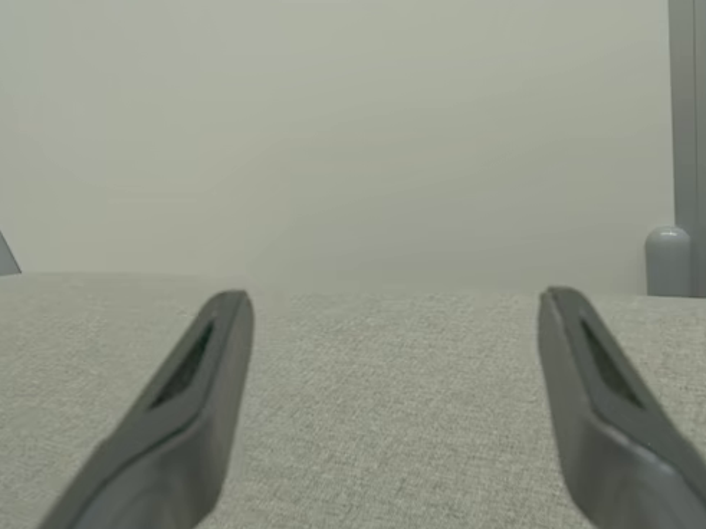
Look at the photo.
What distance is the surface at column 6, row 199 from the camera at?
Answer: 1018mm
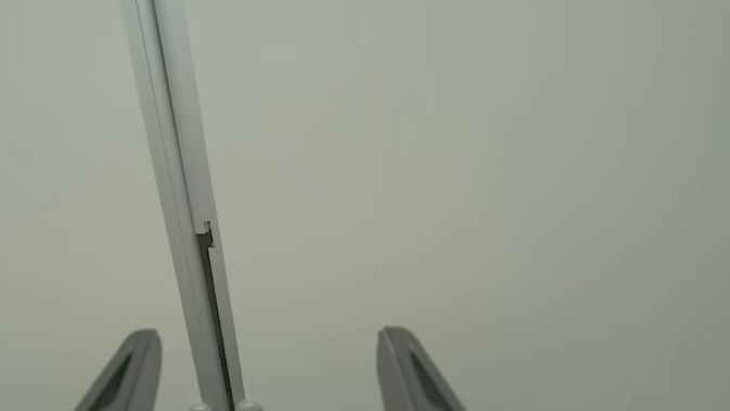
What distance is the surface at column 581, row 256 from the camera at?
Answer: 727mm
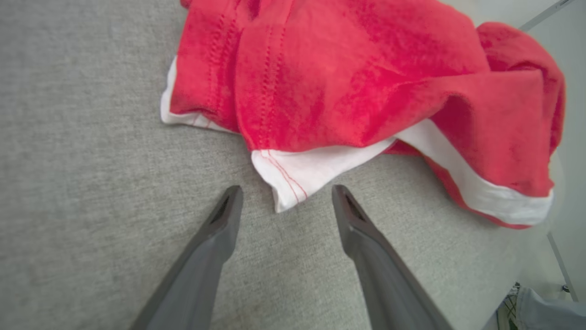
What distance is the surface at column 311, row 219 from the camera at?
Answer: 122mm
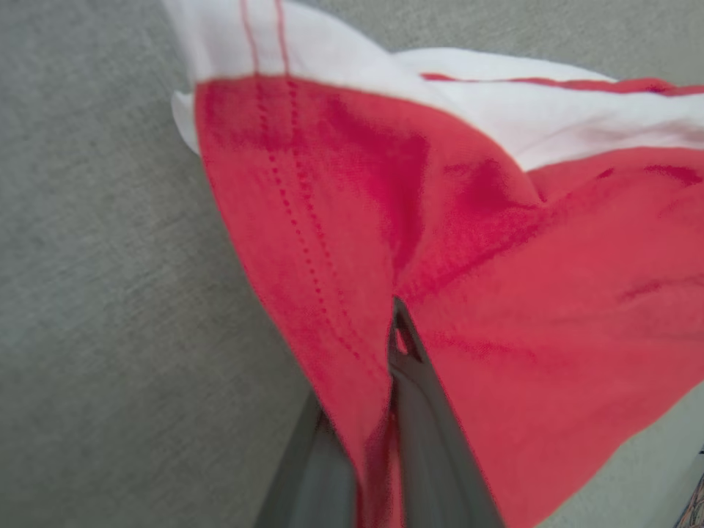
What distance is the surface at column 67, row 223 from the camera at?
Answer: 85mm
